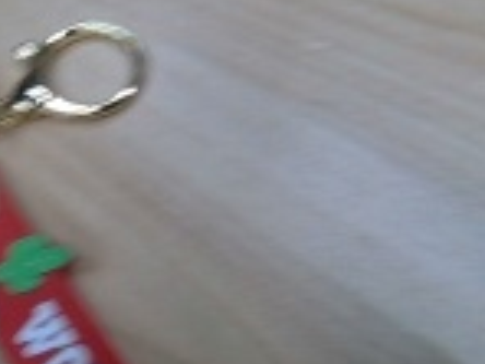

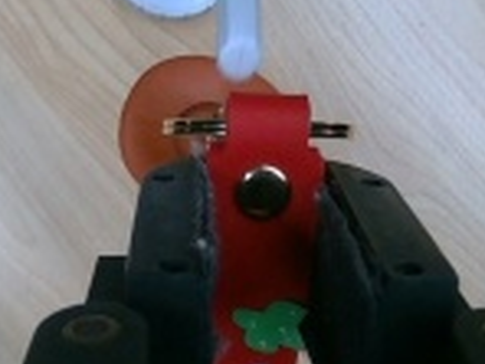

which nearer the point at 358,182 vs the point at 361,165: the point at 358,182
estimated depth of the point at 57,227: 32.8 centimeters
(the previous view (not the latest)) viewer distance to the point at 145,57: 15.1 centimeters
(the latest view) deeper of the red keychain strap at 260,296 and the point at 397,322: the red keychain strap at 260,296
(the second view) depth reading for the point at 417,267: 7.7 centimeters
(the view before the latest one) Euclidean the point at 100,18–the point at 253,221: 5.9 centimeters
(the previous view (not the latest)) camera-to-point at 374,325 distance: 12.6 centimeters
